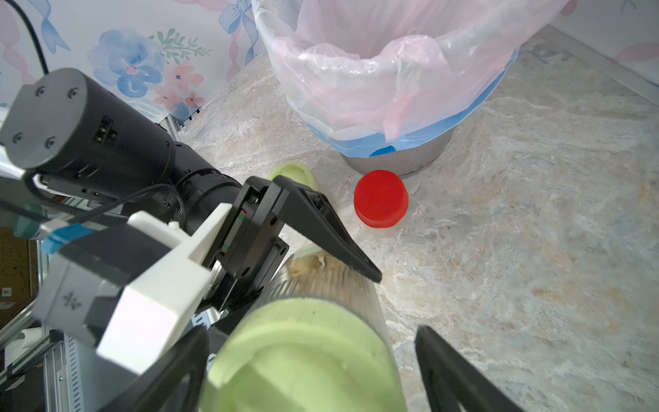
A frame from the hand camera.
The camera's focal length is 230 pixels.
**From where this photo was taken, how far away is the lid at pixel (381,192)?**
11.8 in

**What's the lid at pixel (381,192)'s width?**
2.7 in

